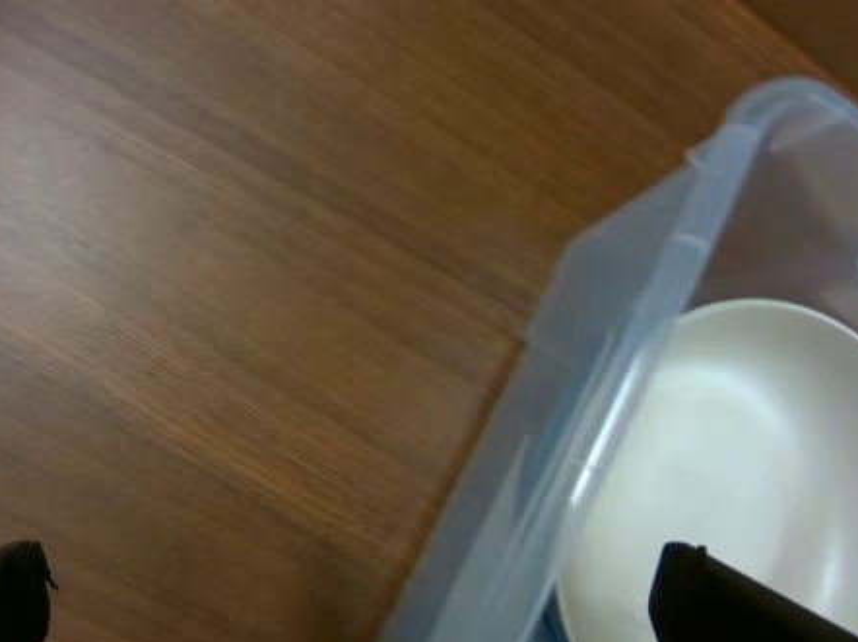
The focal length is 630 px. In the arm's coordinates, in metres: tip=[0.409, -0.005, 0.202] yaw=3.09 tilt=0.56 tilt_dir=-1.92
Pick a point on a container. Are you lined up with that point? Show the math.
Container: at (808, 214)
Going straight down, the gripper lands at: (272, 453)
Error right in the image ≈ 0.197 m
Error up in the image ≈ 0.099 m
Image right, in the arm's axes = (cos(yaw), sin(yaw)) = (cos(3.09), sin(3.09)) = (-0.999, 0.052)
Image up, in the arm's axes = (-sin(yaw), cos(yaw)) = (-0.052, -0.999)
Move = error right * image right + error up * image up = 0.197 * (-0.999, 0.052) + 0.099 * (-0.052, -0.999) = (-0.202, -0.089) m
New position = tip + move = (0.409, -0.005) + (-0.202, -0.089) = (0.207, -0.094) m
Distance to move = sqrt((-0.202)^2 + (-0.089)^2) = 0.221 m
Lined up (within 0.02 m)? 0.221 >= 0.02, so no
